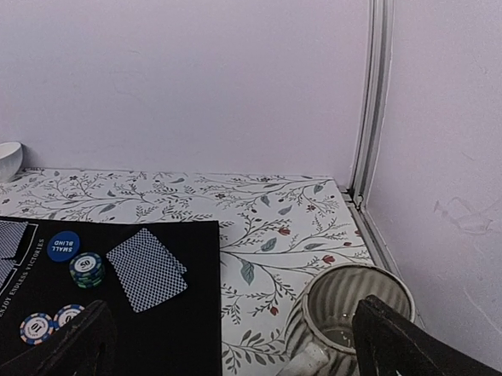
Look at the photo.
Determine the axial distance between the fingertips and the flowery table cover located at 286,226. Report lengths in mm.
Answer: roughly 250 millimetres
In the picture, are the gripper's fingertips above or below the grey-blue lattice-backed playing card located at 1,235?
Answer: below
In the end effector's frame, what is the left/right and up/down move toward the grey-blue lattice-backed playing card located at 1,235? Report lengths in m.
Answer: left 0.322 metres, down 0.129 metres
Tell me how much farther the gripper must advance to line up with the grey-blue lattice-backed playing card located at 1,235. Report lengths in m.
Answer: roughly 0.181 metres
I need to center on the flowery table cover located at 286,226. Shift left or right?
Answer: right
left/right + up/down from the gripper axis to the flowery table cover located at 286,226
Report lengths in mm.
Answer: right 75 millimetres, down 144 millimetres
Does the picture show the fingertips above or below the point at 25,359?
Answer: above
